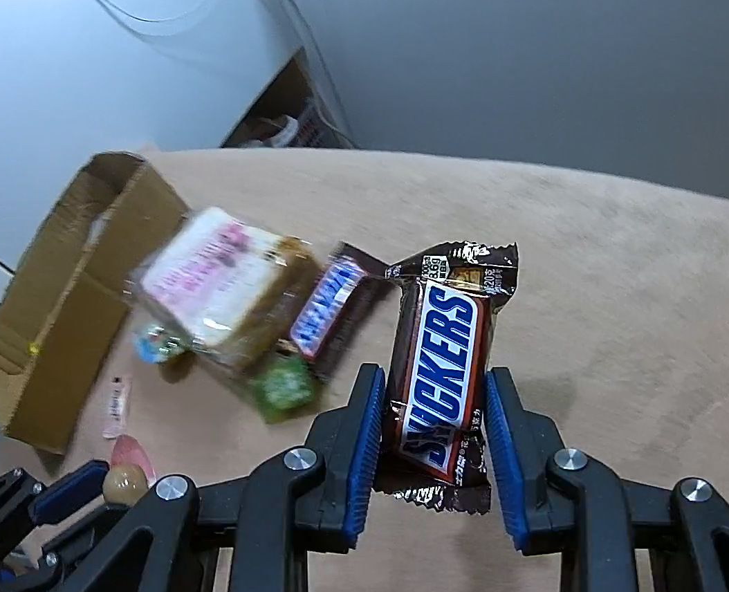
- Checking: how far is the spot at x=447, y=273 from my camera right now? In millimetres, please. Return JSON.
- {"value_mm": 127}
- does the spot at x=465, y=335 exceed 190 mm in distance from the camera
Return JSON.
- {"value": false}
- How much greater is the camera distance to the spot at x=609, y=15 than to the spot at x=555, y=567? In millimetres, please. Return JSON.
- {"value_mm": 276}
